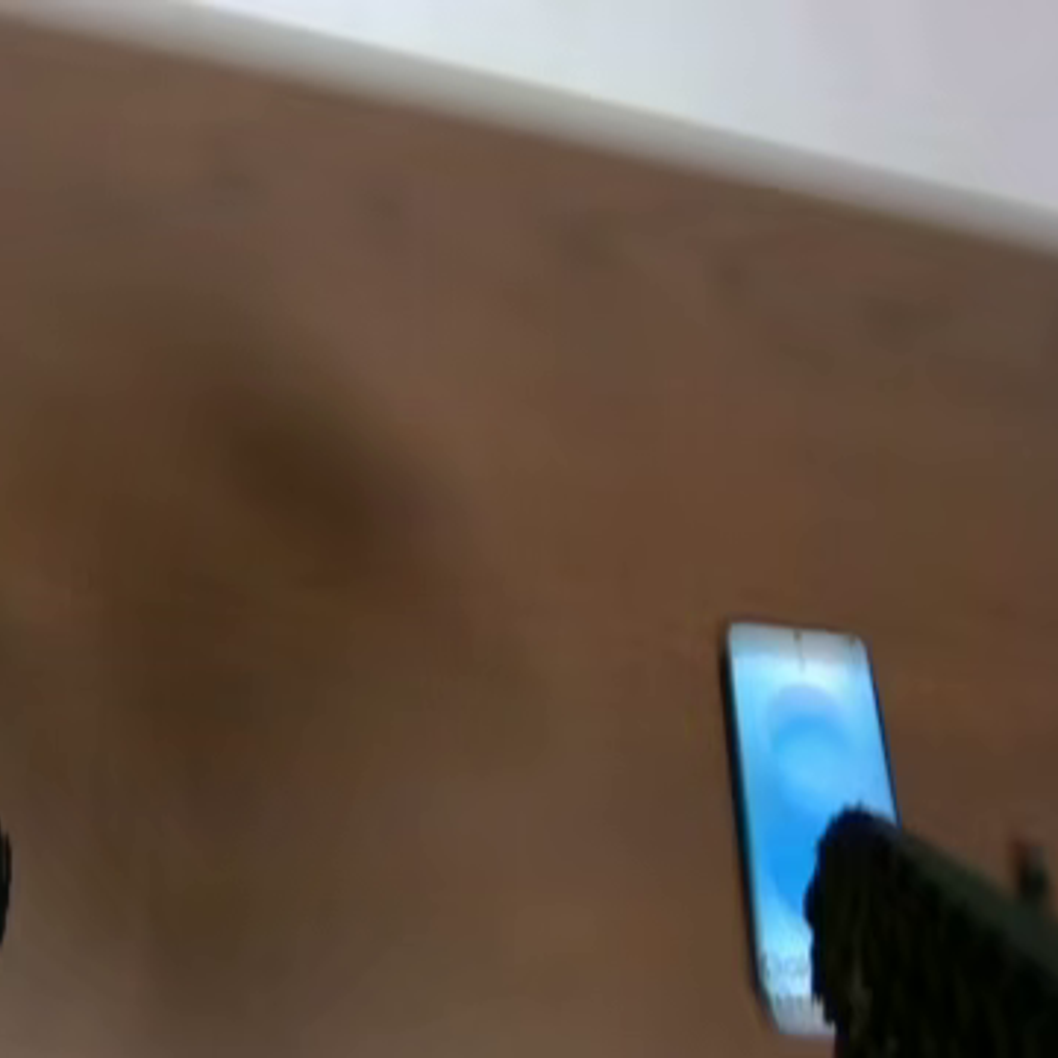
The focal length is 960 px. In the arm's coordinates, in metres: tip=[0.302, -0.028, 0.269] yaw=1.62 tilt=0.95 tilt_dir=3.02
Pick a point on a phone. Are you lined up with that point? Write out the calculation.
Phone: pixel (809, 768)
Going straight down, the gripper lands at: (209, 975)
Error right in the image ≈ 0.253 m
Error up in the image ≈ 0.088 m
Image right, in the arm's axes = (cos(yaw), sin(yaw)) = (cos(1.62), sin(1.62)) = (-0.049, 0.999)
Image up, in the arm's axes = (-sin(yaw), cos(yaw)) = (-0.999, -0.049)
Move = error right × image right + error up × image up = 0.253 × (-0.049, 0.999) + 0.088 × (-0.999, -0.049) = (-0.100, 0.248) m
Target = tip + move = (0.302, -0.028) + (-0.100, 0.248) = (0.202, 0.220) m
Length of the move = √((-0.100)² + 0.248²) = 0.267 m
Lined up (within 0.02 m)? 0.267 ≥ 0.02, so no
